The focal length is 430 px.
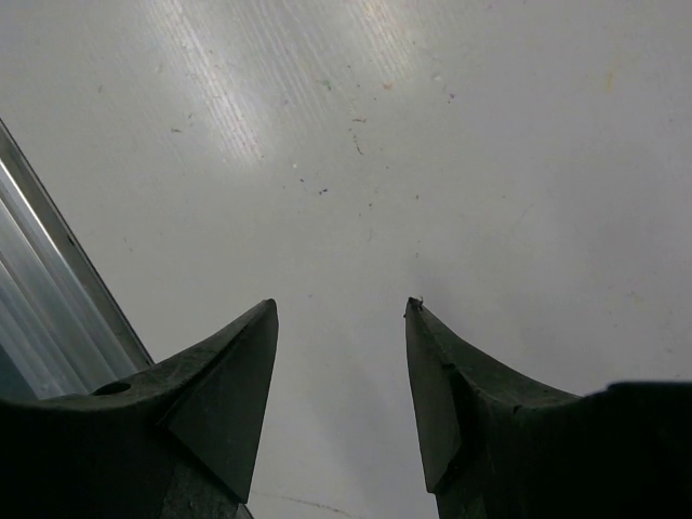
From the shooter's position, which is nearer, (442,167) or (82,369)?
(442,167)

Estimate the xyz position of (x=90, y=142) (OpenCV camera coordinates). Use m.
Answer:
(-0.186, -0.081, 0.295)

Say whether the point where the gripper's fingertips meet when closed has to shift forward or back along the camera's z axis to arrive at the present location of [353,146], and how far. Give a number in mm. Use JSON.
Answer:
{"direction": "forward", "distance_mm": 132}

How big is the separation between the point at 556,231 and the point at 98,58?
0.327m

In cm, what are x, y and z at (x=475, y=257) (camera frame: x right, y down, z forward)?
(8.2, 0.0, 29.0)

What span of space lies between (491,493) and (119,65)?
327 mm

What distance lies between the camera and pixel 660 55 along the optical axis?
0.254 meters

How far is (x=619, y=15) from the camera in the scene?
25.1cm

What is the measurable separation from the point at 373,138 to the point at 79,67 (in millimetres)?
205

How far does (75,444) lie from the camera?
0.049 m

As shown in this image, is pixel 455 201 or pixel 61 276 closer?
pixel 455 201

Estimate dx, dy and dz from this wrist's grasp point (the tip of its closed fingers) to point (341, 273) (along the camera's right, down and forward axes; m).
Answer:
(-0.004, -0.007, 0.151)

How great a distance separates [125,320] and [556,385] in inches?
12.79

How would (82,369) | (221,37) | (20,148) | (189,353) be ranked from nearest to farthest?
(189,353), (221,37), (20,148), (82,369)

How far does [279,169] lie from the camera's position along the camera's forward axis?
288 millimetres

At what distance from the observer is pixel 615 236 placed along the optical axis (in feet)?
0.915

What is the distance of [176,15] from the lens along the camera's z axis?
27.2cm

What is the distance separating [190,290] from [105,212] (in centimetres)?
8.3

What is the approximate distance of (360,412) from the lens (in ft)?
1.059

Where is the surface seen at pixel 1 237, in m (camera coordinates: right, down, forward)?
(-0.264, -0.015, 0.314)

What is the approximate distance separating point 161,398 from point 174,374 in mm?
17

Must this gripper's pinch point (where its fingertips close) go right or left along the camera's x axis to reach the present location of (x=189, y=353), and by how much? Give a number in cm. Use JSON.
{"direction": "left", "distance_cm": 3.3}

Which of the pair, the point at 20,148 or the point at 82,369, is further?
the point at 82,369

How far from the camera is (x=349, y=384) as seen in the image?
31.8 centimetres

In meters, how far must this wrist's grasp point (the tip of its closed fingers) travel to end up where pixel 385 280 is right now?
0.152

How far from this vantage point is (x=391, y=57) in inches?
10.51

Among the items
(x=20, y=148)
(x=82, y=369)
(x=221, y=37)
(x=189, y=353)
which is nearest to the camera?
(x=189, y=353)
